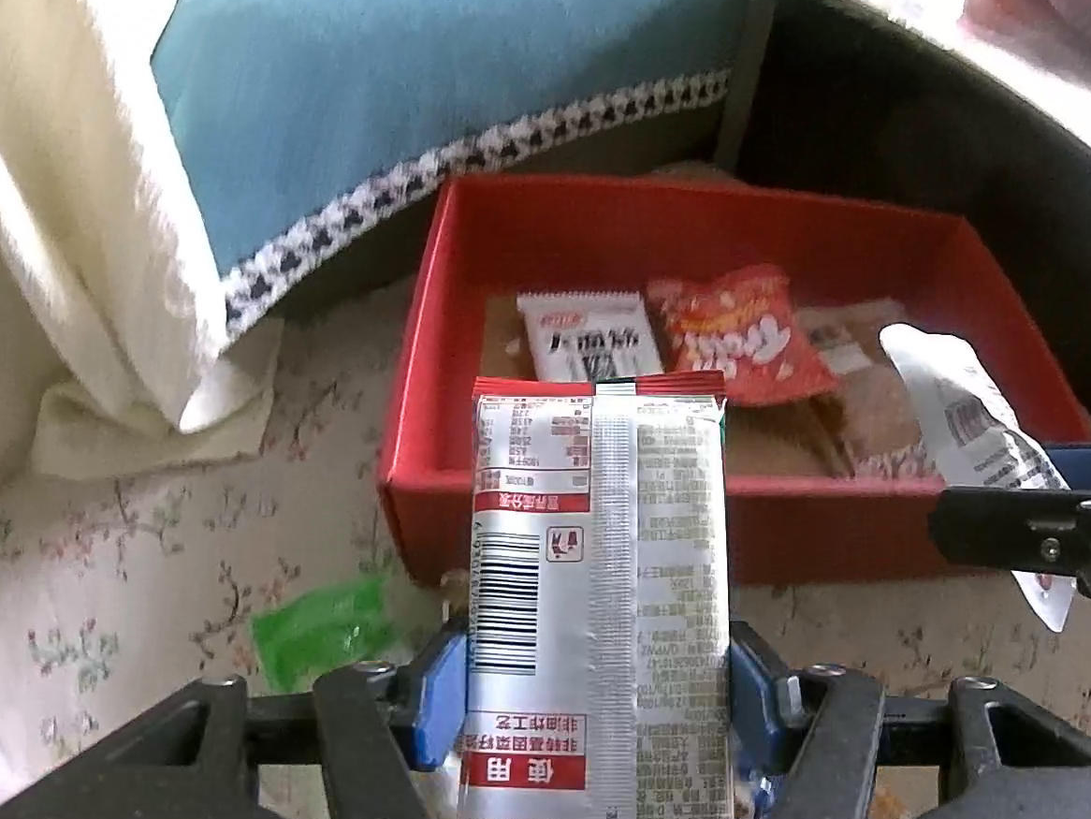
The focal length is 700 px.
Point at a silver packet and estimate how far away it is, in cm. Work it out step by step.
Pixel: (602, 572)
Endpoints: (470, 605), (729, 602)
Size in the image = √((729 - 470)² + (605 - 602)²) = 259 px
True size ≈ 5.3 cm
Distance from the camera = focal length × true size / size in the image = 700 × 5.3 / 259 = 14.3 cm
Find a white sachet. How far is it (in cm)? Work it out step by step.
Pixel: (588, 338)
Endpoints: (527, 338), (653, 335)
Size in the image = √((653 - 527)² + (338 - 335)²) = 126 px
True size ≈ 5.9 cm
Distance from the camera = focal length × true size / size in the image = 700 × 5.9 / 126 = 32.8 cm
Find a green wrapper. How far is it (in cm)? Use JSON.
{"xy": [326, 628], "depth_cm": 22.3}
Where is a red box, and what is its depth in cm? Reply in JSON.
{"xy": [1004, 291], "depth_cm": 30.0}
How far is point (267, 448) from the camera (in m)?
0.289
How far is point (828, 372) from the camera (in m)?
0.306
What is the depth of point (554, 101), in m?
0.317
